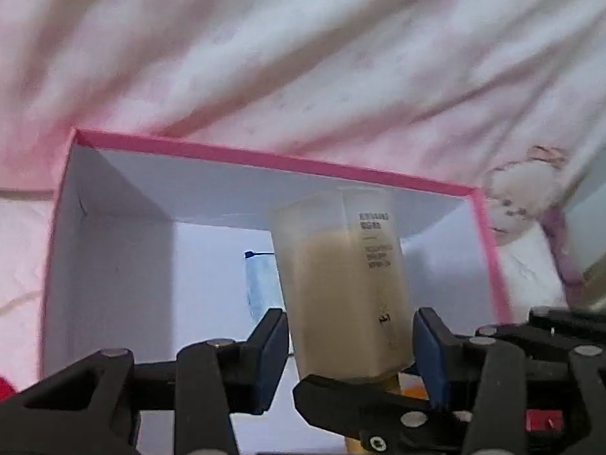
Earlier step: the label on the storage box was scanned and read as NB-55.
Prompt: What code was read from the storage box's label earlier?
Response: The storage box's label was read as NB-55.

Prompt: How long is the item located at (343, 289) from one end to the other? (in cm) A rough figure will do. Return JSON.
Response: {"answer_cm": 6}

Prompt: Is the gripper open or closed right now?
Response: Partly closed, around an item

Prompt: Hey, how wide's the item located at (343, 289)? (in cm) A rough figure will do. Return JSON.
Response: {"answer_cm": 4}

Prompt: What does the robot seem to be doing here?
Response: It seems to be moving a beige-filled container into or out of an open box.

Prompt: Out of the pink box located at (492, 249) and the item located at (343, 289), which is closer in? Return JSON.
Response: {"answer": "item located at (343, 289)"}

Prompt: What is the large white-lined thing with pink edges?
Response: An open box

